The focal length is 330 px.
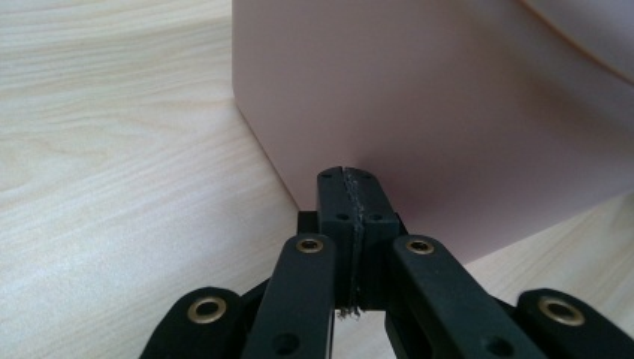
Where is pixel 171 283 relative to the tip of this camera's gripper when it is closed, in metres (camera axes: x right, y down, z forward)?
(-0.070, 0.036, 0.020)

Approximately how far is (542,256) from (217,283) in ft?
0.584

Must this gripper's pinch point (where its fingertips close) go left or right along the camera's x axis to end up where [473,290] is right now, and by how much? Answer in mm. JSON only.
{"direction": "right", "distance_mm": 19}

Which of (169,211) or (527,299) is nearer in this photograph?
(527,299)

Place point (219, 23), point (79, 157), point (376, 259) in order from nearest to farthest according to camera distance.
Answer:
point (376, 259) < point (79, 157) < point (219, 23)

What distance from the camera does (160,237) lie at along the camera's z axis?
0.468 feet

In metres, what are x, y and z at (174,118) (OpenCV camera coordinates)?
(-0.078, -0.033, 0.177)

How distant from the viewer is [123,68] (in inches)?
7.37

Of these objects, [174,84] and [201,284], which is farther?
[174,84]

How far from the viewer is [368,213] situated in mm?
83

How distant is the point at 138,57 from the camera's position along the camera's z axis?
7.65 inches

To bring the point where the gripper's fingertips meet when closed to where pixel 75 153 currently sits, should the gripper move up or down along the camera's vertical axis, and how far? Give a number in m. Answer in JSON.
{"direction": "up", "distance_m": 0.020}

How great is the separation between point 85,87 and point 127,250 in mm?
100

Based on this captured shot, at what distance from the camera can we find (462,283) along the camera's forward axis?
62 mm

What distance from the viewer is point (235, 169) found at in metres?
0.169

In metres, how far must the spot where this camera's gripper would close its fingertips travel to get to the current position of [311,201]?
0.038

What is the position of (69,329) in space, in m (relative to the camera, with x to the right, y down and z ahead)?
(-0.091, 0.055, 0.118)

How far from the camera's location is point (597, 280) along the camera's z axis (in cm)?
18.5

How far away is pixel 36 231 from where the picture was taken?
13.3 cm

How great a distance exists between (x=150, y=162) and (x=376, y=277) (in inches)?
5.08

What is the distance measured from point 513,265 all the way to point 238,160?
6.32 inches

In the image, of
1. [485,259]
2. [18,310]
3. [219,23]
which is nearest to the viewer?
[18,310]

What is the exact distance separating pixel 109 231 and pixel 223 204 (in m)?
0.049

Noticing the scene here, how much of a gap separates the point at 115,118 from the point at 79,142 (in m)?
0.021

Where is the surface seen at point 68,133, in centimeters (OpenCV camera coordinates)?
(-12.2, -2.3, 15.8)

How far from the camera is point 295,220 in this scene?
6.34 inches

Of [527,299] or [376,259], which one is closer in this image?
[527,299]
